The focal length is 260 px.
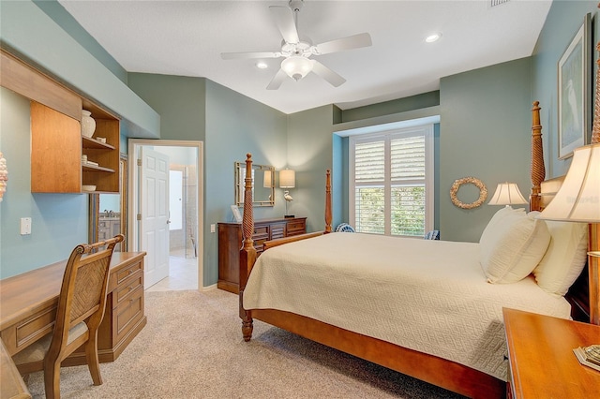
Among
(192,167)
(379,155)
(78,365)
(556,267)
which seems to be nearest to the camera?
(556,267)

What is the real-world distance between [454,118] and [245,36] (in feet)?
9.50

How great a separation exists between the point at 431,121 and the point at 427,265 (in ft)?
10.1

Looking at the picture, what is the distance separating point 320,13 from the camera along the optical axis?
2393 millimetres

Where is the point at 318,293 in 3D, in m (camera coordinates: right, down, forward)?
(0.13, 0.68, 1.89)

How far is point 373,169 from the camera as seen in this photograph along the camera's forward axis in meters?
4.73

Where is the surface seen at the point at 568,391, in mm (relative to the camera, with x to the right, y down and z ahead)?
(671, 479, 661)

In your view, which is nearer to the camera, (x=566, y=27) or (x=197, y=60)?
(x=566, y=27)

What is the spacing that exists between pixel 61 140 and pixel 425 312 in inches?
113

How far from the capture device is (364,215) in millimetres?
4816

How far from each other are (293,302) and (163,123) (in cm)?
303

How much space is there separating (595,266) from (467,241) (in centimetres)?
283

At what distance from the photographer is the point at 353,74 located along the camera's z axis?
142 inches

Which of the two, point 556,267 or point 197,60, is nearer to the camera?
point 556,267

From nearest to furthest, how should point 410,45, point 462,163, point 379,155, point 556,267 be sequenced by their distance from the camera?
point 556,267 → point 410,45 → point 462,163 → point 379,155

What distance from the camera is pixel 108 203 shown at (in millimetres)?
3555

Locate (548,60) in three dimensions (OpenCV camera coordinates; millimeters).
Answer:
(2347, -1313, 2492)

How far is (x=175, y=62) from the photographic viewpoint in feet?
10.7

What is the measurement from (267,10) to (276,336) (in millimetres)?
2953

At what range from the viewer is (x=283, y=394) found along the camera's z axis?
1701mm

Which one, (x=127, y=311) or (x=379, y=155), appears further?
(x=379, y=155)

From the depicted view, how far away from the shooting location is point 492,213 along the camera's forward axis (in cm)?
339

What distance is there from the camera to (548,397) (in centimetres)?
64
